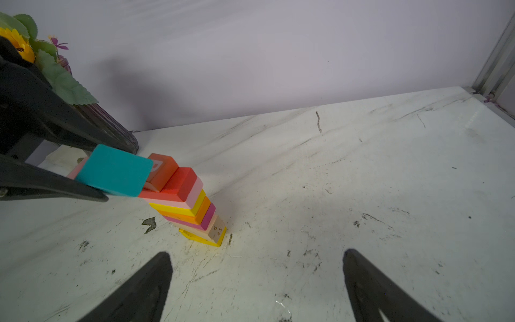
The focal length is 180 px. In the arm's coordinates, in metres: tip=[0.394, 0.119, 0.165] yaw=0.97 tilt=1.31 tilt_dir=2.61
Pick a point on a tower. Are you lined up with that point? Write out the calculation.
Tower: pixel (192, 206)
Spot straight below the gripper: (286, 314)
Gap right in the image ≈ -0.074 m
Gap up in the image ≈ 0.069 m
Image right, in the arm's axes = (cos(yaw), sin(yaw)) = (cos(0.97), sin(0.97)) = (0.565, 0.825)
Image up, in the arm's axes = (-sin(yaw), cos(yaw)) = (-0.825, 0.565)
Move = gap right × image right + gap up × image up = -0.074 × (0.565, 0.825) + 0.069 × (-0.825, 0.565) = (-0.099, -0.022) m
Target = tip + move = (0.394, 0.119) + (-0.099, -0.022) = (0.295, 0.097) m
Distance to move = √((-0.099)² + (-0.022)²) = 0.101 m
Lined up (within 0.02 m)? 0.101 ≥ 0.02, so no
